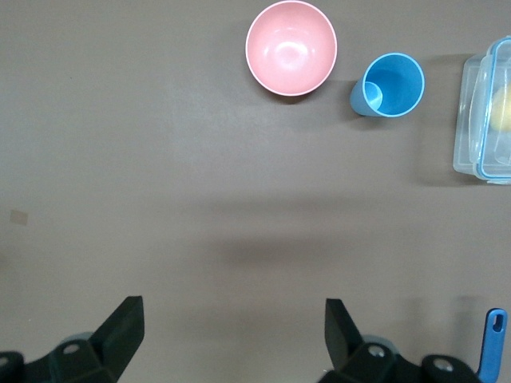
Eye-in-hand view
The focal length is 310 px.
Tell me the end-effector-frame translation to the pot at (291, 49). A rough figure will do.
right: 7 centimeters, up: 25 centimeters, forward: 35 centimeters
